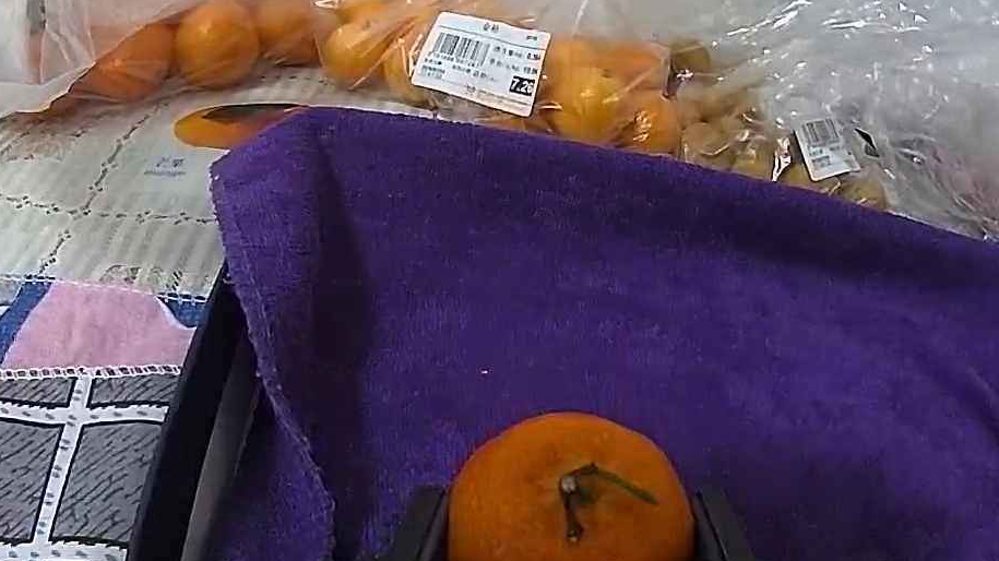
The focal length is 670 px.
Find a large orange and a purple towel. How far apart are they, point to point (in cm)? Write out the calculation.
Large orange: pixel (571, 536), depth ~ 9.7 cm
Purple towel: pixel (881, 384), depth ~ 21.5 cm
Gap across the image ~ 10.9 cm
Depth gap = 21.5 - 9.7 = 11.8 cm
Straight-line distance = sqrt(gap across the image**2 + depth gap**2) = sqrt(10.9**2 + 11.8**2) = 16.1 cm
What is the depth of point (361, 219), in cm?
18.7
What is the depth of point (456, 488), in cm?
10.8
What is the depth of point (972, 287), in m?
0.253
